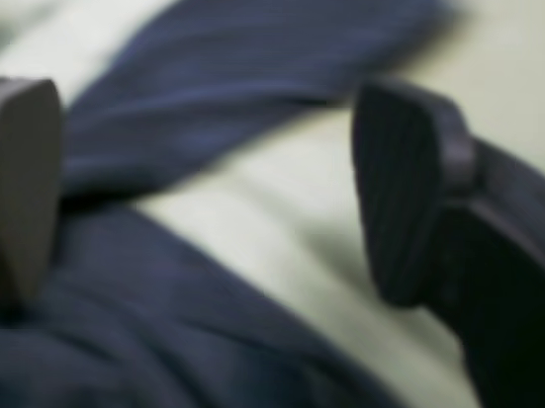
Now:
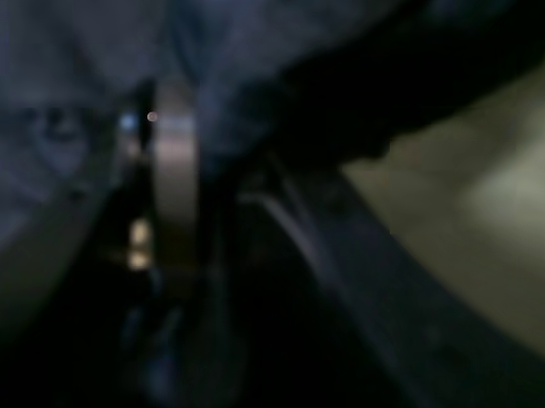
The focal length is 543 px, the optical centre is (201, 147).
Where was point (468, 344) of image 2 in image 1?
on the gripper
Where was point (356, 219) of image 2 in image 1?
on the gripper
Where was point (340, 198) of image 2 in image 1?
on the gripper
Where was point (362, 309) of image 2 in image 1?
on the gripper
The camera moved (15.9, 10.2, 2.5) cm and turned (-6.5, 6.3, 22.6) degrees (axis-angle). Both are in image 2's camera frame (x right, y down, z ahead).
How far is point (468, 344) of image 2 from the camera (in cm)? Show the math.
In image 1: it moves with the camera, so can't triangulate
Depth by eye ~ 5.6 cm
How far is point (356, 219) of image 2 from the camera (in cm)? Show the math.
In image 1: it moves with the camera, so can't triangulate
Depth by eye ~ 7.5 cm
